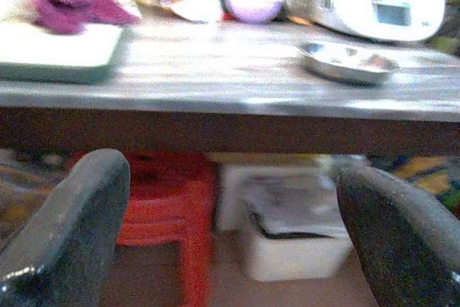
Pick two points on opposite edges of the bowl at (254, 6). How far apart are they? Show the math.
True size ≈ 14.2 cm
Opposite edges: (224, 3), (280, 10)
Size in the image = √((280 - 224)² + (10 - 3)²) = 56 px
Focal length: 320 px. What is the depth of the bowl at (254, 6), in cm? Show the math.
Depth = focal length · true size / size in the image = 320 · 14.2 / 56 = 81.1 cm
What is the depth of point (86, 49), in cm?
40.5
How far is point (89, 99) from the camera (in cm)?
34.8
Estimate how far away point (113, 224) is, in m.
0.088
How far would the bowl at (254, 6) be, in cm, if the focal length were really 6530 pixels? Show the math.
Depth = focal length · true size / size in the image = 6530 · 14.2 / 56 = 1655.8 cm
